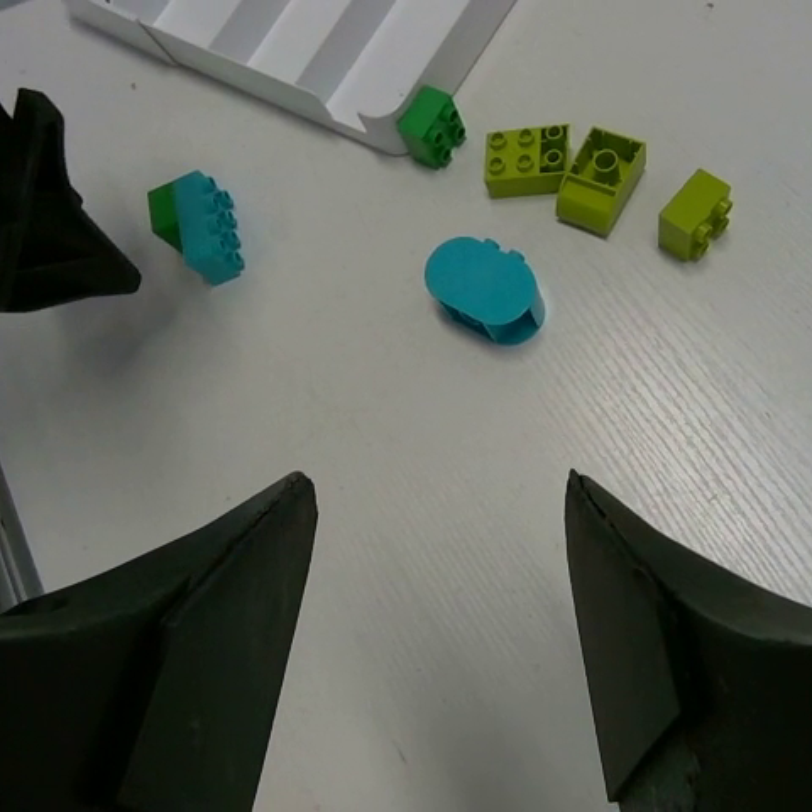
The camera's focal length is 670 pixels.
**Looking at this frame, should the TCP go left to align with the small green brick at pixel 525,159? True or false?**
False

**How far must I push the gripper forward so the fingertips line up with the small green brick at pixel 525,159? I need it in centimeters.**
26.3

